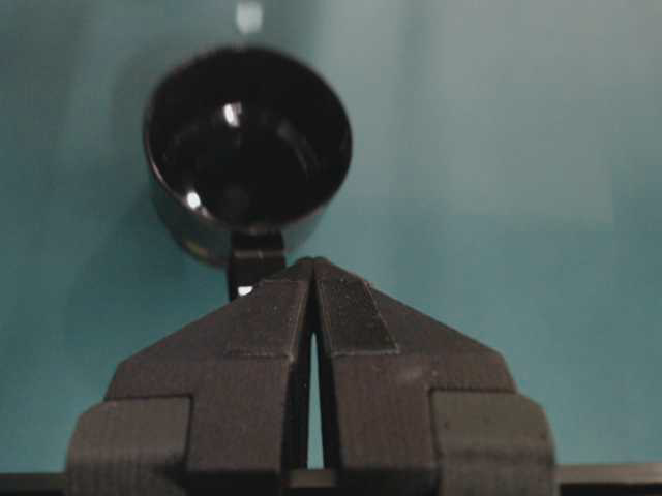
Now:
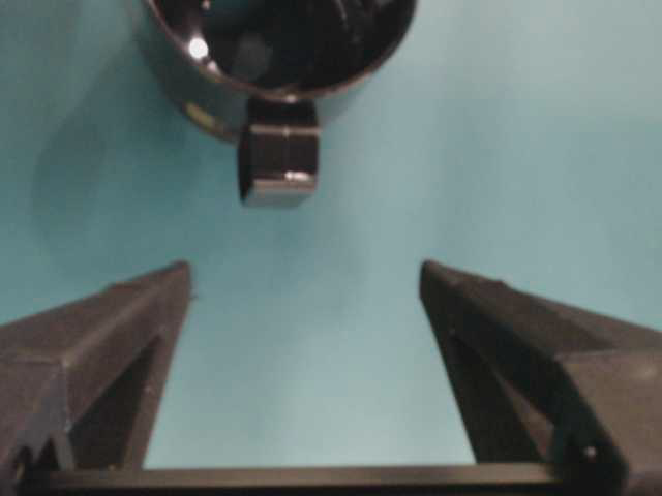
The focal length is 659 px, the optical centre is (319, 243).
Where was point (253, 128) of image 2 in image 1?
[237, 254]
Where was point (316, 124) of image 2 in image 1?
[282, 247]
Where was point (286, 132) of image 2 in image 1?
[260, 255]
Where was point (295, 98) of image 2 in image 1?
[266, 229]
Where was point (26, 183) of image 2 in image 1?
[57, 312]
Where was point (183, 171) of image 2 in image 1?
[183, 294]
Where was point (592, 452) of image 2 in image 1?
on the gripper
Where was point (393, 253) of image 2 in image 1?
hidden
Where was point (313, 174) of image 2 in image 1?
hidden
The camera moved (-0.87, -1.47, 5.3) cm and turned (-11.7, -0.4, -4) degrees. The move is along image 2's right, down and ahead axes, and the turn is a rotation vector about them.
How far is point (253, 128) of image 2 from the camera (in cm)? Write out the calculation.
In image 1: (237, 254)
Lens distortion: small
With the camera's turn undone = (237, 254) rotated by (11.7, 0.4, 4) degrees = (244, 112)
Parallax in y = 112 - 128 = -16 px
Pixels from centre = 112 - 243 = -131 px
Depth = (focal length * move down - pixels from centre * move ahead) / parallax = (659 * (-1.47) - (-131) * 5.3) / (-16) = (-968.73 - (-694.3)) / (-16) = -274.43 / (-16) = 17.2 cm
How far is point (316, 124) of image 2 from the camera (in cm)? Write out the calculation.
In image 1: (282, 247)
Lens distortion: small
With the camera's turn undone = (282, 247) rotated by (11.7, 0.4, 4) degrees = (291, 108)
Parallax in x = 291 - 316 = -25 px
Pixels from centre = 291 - 319 = -28 px
Depth = (focal length * move right - pixels from centre * move ahead) / parallax = (659 * (-0.87) - (-28) * 5.3) / (-25) = (-573.33 - (-148.4)) / (-25) = -424.93 / (-25) = 17.0 cm
